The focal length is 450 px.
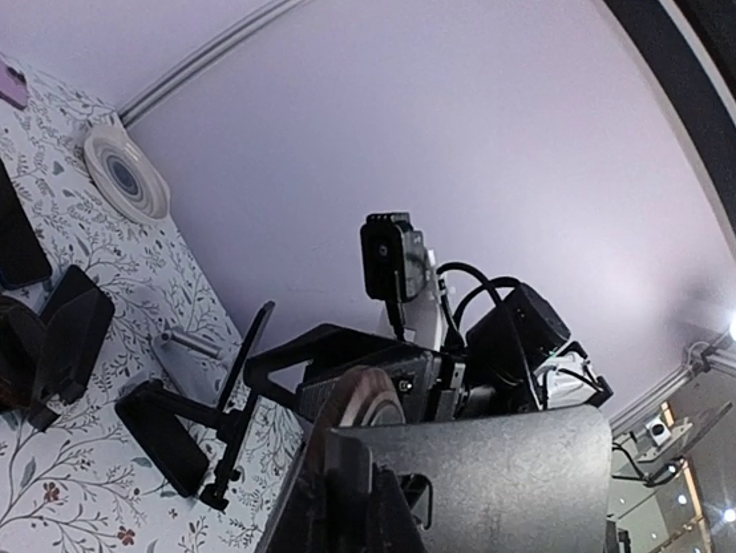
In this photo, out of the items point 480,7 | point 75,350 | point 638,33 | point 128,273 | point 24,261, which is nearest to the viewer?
point 75,350

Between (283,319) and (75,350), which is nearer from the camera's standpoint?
(75,350)

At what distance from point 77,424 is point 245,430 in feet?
0.477

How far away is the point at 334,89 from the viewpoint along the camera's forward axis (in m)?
0.764

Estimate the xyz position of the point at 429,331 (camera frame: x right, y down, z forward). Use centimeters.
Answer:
(3.9, 3.5, 28.4)

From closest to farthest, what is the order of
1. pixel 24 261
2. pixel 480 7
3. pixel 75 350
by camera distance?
pixel 75 350 < pixel 24 261 < pixel 480 7

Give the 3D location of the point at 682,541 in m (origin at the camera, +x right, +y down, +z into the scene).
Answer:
(3.423, 2.881, 3.528)

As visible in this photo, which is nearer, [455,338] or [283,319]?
[455,338]

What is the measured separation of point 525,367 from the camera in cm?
30.1

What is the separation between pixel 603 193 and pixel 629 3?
2.079 meters

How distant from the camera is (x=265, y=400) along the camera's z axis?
68.9cm

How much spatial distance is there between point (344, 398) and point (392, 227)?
15.9 centimetres

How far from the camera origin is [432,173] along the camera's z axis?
768 mm

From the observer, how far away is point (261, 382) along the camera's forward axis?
242 mm

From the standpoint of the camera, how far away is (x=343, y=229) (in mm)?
778

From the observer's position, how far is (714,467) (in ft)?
10.945

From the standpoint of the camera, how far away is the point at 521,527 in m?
0.106

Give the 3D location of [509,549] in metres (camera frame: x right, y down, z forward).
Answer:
(0.039, 0.074, 0.103)

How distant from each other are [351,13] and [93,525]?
33.84 inches

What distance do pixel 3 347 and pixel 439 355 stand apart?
0.301 m

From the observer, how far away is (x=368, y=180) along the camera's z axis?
0.772m

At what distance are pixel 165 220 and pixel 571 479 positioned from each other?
28.82 inches

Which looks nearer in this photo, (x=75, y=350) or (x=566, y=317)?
(x=75, y=350)
